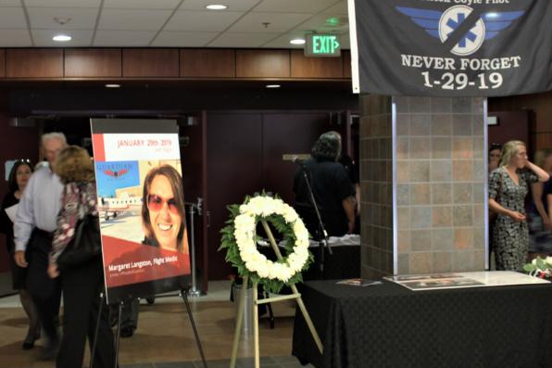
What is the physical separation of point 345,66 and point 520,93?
14.4 ft

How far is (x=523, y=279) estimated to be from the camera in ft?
16.8

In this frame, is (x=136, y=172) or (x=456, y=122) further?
(x=456, y=122)

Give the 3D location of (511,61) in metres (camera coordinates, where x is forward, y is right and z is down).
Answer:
(5.36, 1.48, -0.77)

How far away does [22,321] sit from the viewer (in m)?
7.74

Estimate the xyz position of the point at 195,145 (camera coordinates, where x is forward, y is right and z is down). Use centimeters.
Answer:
(963, -92, -45)

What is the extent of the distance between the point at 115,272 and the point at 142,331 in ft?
10.3

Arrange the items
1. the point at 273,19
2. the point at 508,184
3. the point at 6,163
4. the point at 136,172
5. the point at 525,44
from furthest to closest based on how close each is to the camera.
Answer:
the point at 6,163, the point at 273,19, the point at 508,184, the point at 525,44, the point at 136,172

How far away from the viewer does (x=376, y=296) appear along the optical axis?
4678 millimetres

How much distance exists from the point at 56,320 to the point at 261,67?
12.8ft

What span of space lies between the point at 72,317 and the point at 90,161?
97 cm

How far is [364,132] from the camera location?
5950 millimetres

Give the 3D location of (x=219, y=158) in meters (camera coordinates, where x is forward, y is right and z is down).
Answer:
(10.48, -0.70, -0.32)

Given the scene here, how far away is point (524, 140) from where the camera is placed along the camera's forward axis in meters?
11.2

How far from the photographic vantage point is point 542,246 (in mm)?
7451

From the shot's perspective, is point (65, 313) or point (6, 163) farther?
point (6, 163)

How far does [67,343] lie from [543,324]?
2.87m

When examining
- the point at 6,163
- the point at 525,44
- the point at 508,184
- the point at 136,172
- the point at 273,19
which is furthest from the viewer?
the point at 6,163

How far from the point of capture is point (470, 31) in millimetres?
5259

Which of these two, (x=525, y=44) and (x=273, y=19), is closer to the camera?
(x=525, y=44)

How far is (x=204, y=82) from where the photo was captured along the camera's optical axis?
9680mm

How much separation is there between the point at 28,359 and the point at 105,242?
2.46 m

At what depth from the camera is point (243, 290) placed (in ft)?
15.7
